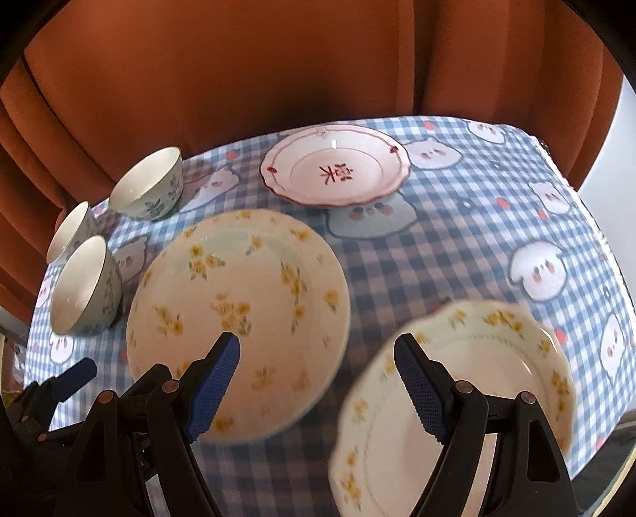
**Question:** Range to the scalloped yellow-flower plate at pixel (497, 381)? Roughly is fine.
**Answer:** roughly 14 centimetres

**Question:** I'd like to know which is nearer the camera: pixel (470, 218) or pixel (442, 353).
**Answer:** pixel (442, 353)

**Question:** which is nearer, pixel (441, 354) or pixel (136, 119)
**Answer:** pixel (441, 354)

**Question:** Which one is closer to the lens, pixel (130, 243) or pixel (394, 297), in this image?
**Answer:** pixel (394, 297)

**Question:** How far away does pixel (351, 64) sit from the point where this was shot? Roughly is fine.
**Answer:** roughly 27 centimetres

